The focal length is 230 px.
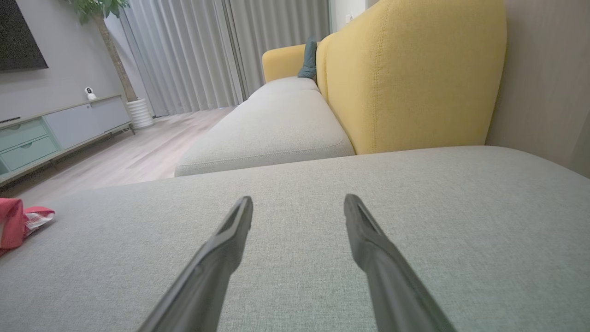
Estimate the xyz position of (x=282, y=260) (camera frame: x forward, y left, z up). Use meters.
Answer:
(0.238, 0.013, -0.079)

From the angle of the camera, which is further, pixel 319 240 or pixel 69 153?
pixel 69 153

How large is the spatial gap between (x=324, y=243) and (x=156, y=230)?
233mm

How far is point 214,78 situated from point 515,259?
4017 millimetres

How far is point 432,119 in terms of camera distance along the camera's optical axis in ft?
1.731

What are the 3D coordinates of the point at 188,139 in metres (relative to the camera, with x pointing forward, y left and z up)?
(2.270, 1.075, 0.458)

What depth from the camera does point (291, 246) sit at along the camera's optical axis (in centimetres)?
25.2

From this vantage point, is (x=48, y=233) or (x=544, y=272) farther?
(x=48, y=233)

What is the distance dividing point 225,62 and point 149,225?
3739mm

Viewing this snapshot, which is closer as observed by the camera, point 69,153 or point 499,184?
point 499,184

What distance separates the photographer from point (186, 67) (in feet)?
11.349

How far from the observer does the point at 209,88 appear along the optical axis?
11.853ft

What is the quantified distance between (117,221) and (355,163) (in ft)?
1.345

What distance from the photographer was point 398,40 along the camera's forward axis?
1.525ft

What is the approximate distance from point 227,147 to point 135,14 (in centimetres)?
395.5

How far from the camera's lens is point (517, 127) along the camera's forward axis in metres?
0.481

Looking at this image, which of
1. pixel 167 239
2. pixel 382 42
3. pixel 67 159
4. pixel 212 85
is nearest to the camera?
pixel 167 239

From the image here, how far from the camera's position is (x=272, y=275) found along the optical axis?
0.224m

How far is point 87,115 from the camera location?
2.199 metres

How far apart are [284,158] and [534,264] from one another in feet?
1.757

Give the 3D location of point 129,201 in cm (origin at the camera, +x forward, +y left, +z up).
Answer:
(41.2, 30.5, -3.2)

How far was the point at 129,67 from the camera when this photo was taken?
327.2 centimetres

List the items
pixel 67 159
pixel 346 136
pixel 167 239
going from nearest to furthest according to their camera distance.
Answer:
pixel 167 239 < pixel 346 136 < pixel 67 159
